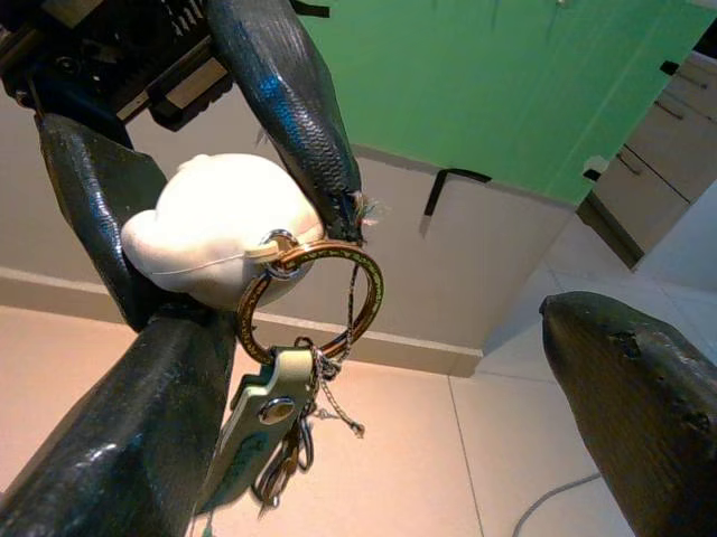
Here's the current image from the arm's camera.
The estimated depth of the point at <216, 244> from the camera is 7.9 cm.
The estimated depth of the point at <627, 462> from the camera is 7.2 cm.
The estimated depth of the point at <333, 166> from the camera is 8.9 cm.
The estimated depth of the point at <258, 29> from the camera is 9.3 cm.
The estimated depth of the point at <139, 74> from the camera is 12.5 cm.
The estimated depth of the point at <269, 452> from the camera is 9.5 cm.
